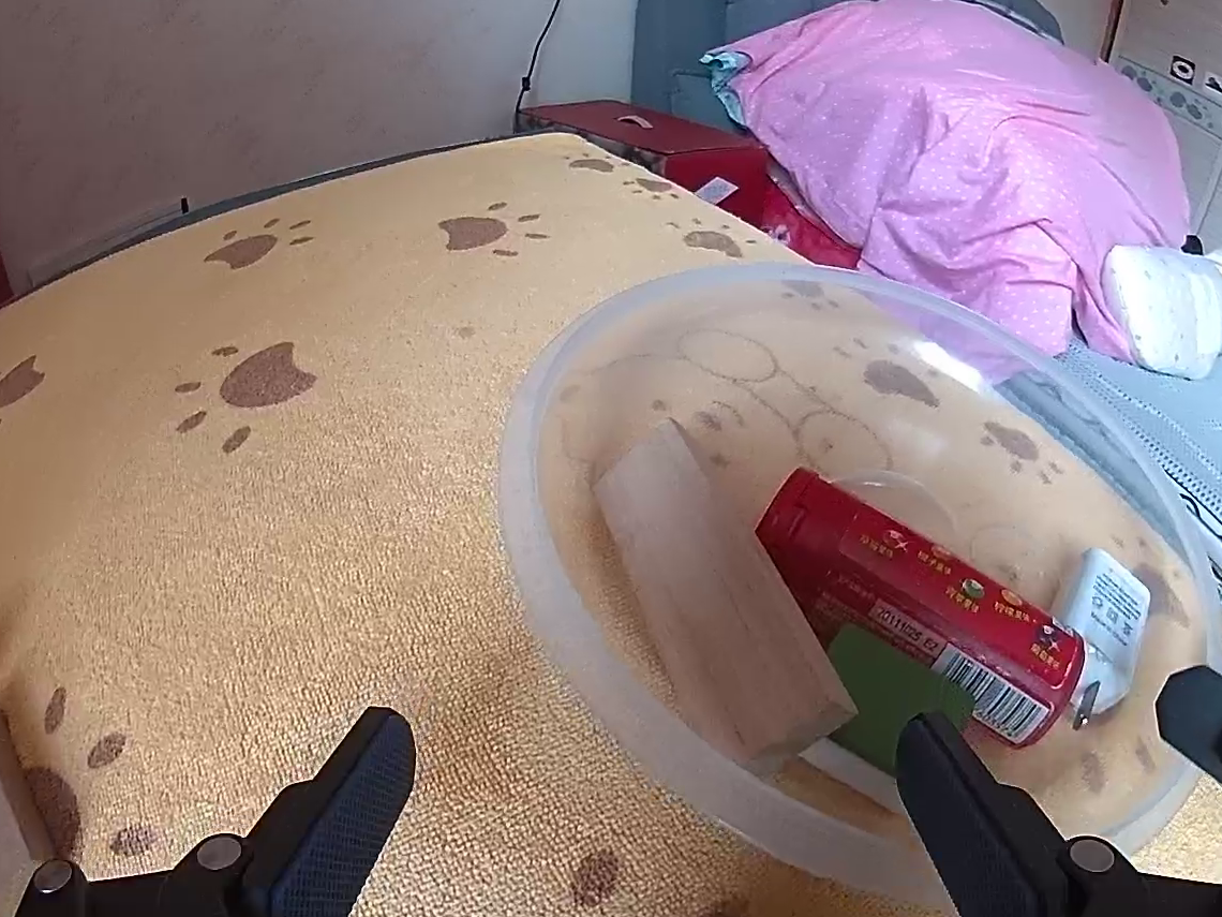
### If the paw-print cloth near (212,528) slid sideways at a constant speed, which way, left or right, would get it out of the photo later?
Right.

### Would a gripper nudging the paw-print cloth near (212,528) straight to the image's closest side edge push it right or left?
Left.

